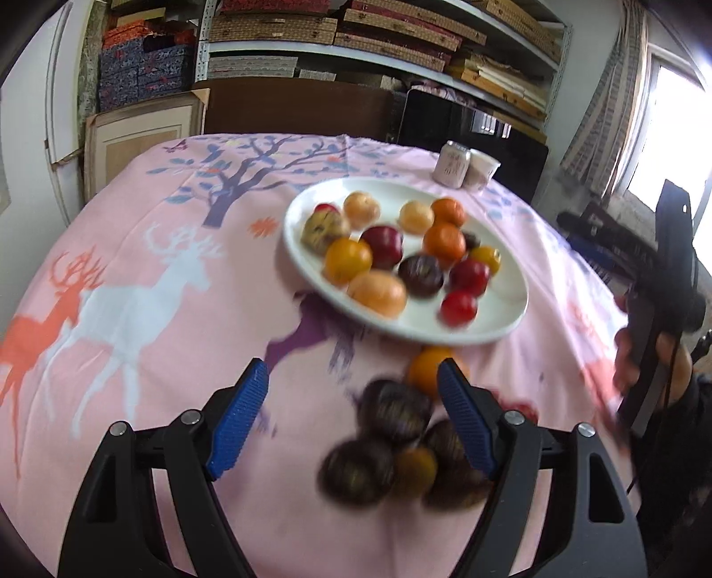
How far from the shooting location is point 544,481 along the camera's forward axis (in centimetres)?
12.4

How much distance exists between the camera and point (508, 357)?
212 mm

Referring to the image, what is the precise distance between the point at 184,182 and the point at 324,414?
0.379 m

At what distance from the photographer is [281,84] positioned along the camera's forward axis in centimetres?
87.9

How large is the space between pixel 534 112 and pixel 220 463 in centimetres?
185.3

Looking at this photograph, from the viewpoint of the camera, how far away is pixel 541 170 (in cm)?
124.9

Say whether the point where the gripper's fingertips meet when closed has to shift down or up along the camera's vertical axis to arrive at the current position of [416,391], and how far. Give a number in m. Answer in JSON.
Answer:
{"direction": "down", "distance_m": 0.026}

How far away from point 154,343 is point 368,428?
0.155 meters

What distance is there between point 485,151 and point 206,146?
129.1 centimetres

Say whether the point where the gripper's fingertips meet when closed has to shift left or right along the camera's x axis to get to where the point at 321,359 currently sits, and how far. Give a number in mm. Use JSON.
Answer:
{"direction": "left", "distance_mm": 21}

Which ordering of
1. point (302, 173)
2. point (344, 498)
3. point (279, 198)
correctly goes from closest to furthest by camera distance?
1. point (344, 498)
2. point (279, 198)
3. point (302, 173)

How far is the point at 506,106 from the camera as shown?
1.077 meters

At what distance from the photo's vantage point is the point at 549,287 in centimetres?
30.3

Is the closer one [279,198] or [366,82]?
[279,198]

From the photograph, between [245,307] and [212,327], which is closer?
[212,327]

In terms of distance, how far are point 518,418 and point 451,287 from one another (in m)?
0.182

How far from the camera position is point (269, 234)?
0.885 ft

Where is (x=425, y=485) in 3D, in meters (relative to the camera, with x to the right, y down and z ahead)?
(0.039, 0.102, 0.115)

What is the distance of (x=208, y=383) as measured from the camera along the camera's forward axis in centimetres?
14.9

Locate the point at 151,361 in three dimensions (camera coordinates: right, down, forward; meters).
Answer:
(-0.135, 0.047, 0.145)

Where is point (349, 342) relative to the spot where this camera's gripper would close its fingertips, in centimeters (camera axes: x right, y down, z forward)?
(-0.1, 0.1, 6.5)

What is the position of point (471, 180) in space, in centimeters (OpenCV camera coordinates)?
(25.3, -23.9, 50.8)

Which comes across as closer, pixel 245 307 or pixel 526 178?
pixel 245 307

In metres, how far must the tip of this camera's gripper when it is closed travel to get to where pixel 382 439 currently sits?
0.051

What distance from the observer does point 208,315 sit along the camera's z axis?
184 mm

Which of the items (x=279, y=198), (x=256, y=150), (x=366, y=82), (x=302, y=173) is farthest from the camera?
(x=366, y=82)

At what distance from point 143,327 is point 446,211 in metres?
0.330
